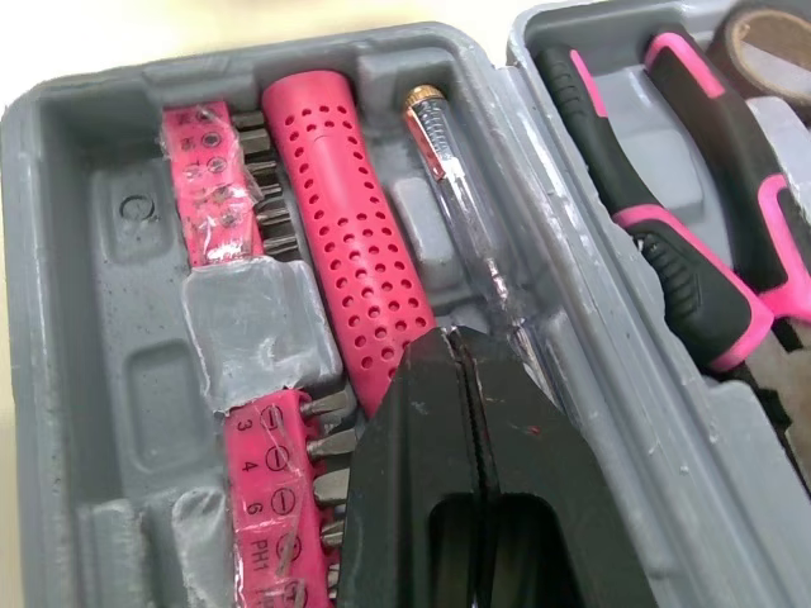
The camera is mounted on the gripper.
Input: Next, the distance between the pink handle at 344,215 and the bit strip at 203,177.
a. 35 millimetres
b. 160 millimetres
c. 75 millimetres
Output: a.
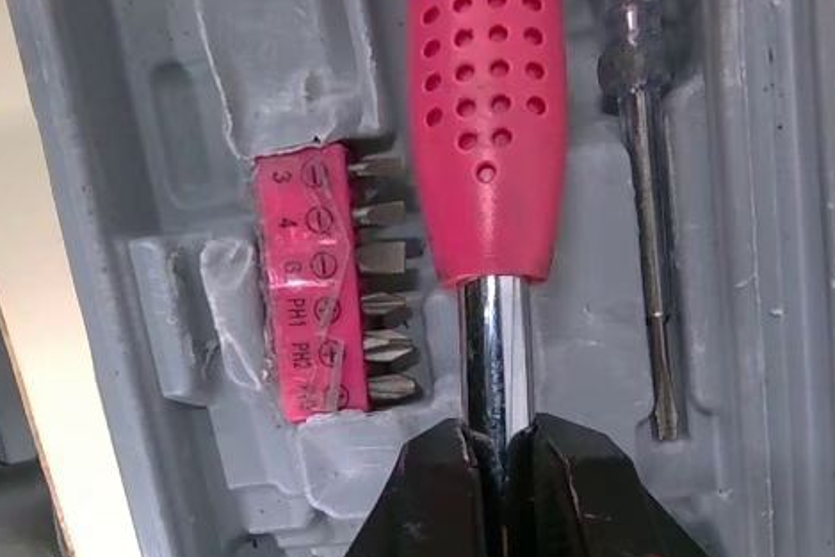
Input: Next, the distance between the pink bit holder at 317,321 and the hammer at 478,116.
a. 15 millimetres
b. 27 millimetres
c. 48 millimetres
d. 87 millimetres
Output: c.
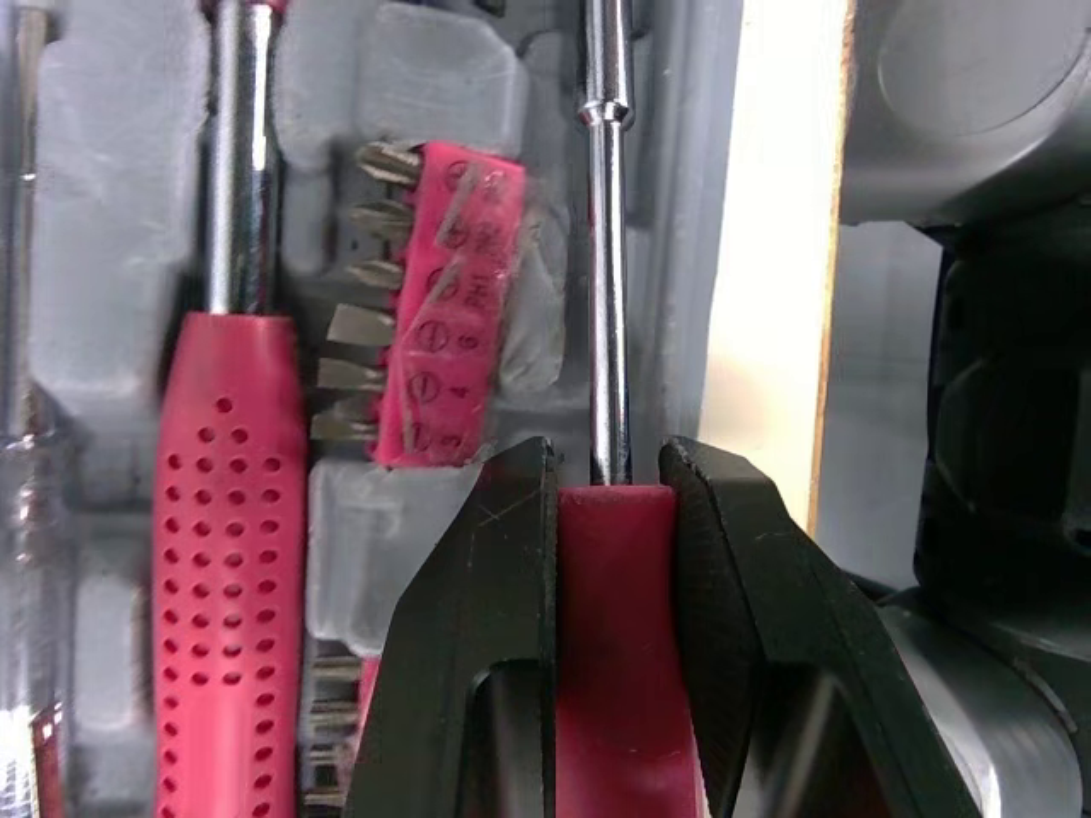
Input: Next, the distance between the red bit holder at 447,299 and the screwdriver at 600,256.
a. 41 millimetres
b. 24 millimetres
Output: b.
